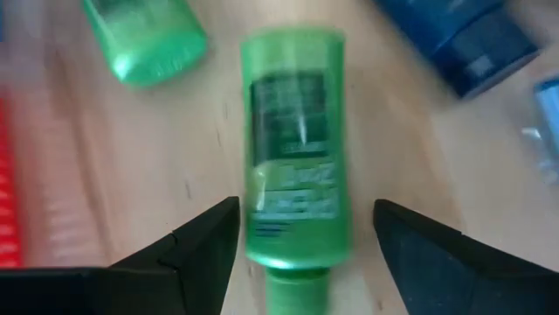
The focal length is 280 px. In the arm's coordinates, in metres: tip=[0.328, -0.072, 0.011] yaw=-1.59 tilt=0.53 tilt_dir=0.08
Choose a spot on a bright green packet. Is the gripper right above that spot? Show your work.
Bright green packet: at (293, 157)
Where the gripper would land: (308, 209)
Offset right in the image ~ -0.005 m
Offset up in the image ~ 0.016 m
Image right, in the arm's axes = (cos(yaw), sin(yaw)) = (cos(-1.59), sin(-1.59)) = (-0.019, -1.000)
Image up, in the arm's axes = (-sin(yaw), cos(yaw)) = (1.000, -0.019)
Move = offset right * image right + offset up * image up = -0.005 * (-0.019, -1.000) + 0.016 * (1.000, -0.019) = (0.016, 0.005) m
New position = tip + move = (0.328, -0.072) + (0.016, 0.005) = (0.344, -0.067) m
Distance to move = sqrt(0.016**2 + 0.005**2) = 0.017 m
Lined up (within 0.02 m)? 0.017 < 0.02, so yes
